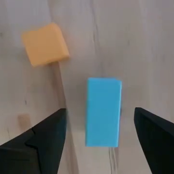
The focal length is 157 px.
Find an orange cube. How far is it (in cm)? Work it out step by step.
Position in the image: (45, 44)
Endpoints: (39, 28), (51, 62)
Size in the image = sqrt((51 - 39)^2 + (62 - 28)^2) = 36 px
Real size: about 2.9 cm
Distance from the camera = focal length * real size / size in the image = 157 * 2.9 / 36 = 12.6 cm
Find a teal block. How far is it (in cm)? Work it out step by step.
Position in the image: (102, 112)
Endpoints: (102, 146), (104, 78)
Size in the image = sqrt((104 - 102)^2 + (146 - 78)^2) = 68 px
Real size: about 6.1 cm
Distance from the camera = focal length * real size / size in the image = 157 * 6.1 / 68 = 14.1 cm
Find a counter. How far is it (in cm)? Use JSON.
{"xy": [162, 57], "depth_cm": 15.6}
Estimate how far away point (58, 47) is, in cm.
13.2
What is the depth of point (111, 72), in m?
0.161
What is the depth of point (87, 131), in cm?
13.9
